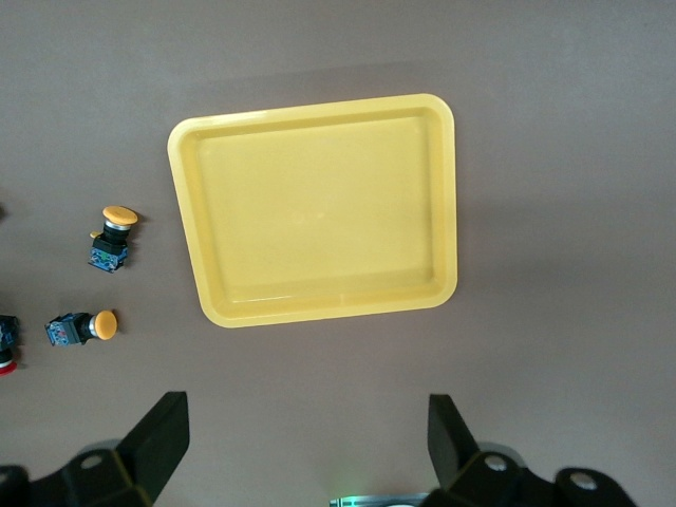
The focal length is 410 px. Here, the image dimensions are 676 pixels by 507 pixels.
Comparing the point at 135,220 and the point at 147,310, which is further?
the point at 147,310

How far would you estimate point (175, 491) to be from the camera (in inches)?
25.60

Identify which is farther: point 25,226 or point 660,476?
point 660,476

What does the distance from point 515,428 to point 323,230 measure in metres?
0.430

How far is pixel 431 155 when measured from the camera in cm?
50.2

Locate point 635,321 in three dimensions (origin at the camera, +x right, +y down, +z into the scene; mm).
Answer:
(421, 95, 578)

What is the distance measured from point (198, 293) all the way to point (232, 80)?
0.903 feet

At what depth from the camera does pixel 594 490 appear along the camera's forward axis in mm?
92

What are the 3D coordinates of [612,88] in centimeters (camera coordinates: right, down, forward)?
(32.7, -20.1, 48.7)

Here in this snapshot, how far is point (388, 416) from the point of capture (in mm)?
617

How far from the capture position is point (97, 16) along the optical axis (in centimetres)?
45.3

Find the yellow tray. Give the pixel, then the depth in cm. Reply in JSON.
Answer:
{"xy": [329, 211], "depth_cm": 52.4}

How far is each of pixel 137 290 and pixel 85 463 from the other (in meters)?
0.494

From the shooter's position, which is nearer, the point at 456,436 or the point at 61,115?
the point at 456,436

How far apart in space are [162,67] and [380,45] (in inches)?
10.01

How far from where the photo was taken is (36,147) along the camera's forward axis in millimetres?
493

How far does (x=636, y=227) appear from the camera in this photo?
53.8cm

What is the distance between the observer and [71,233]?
1.726ft
